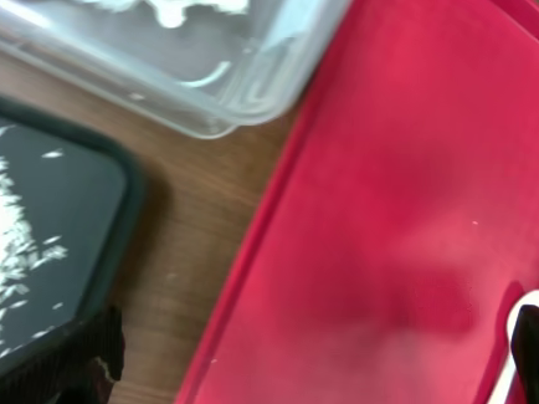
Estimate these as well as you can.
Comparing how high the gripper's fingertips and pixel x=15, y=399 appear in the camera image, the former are higher.
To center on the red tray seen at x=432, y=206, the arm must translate right.
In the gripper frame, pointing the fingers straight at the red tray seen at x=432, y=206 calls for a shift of 8.6 centimeters to the right and 8.1 centimeters down.
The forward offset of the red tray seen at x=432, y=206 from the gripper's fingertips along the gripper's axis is 19.9 centimeters.
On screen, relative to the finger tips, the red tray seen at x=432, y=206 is higher.
